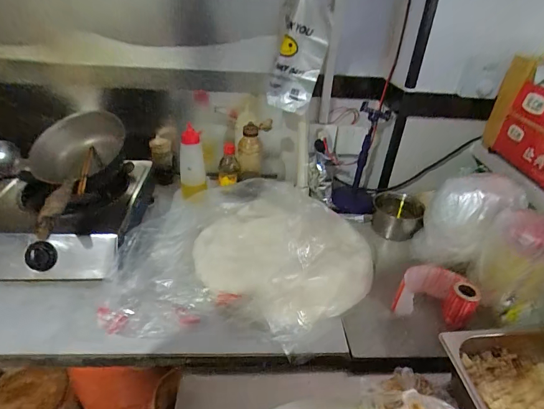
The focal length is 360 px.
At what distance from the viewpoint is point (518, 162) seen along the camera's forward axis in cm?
78.8

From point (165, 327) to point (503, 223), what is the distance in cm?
64.8

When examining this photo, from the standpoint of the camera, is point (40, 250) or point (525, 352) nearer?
point (525, 352)

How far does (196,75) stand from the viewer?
0.957 meters

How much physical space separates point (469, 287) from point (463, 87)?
20.86 inches

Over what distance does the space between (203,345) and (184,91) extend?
681mm

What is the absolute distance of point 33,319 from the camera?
670 millimetres

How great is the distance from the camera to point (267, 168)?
122.7 cm

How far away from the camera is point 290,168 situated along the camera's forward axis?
119.6cm

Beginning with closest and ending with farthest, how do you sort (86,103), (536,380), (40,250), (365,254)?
(536,380)
(40,250)
(365,254)
(86,103)

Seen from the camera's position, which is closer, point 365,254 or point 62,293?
point 62,293

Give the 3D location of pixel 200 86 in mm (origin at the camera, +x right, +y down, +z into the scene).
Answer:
(-203, -332, 1011)

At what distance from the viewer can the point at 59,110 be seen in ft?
3.386

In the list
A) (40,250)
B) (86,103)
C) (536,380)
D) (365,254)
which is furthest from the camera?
(86,103)

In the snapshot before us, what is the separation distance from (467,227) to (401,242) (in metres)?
0.201

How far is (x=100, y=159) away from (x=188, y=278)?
0.377 m

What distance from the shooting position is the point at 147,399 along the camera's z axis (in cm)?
99.3

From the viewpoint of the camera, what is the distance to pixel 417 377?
0.550 m

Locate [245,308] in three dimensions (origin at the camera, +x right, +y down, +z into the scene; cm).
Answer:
(-4.7, 18.5, 64.0)

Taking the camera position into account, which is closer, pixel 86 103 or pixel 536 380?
pixel 536 380

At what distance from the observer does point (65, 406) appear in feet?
3.388

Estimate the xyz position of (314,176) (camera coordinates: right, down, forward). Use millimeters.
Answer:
(123, -81, 1029)

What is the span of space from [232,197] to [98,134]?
36.0cm
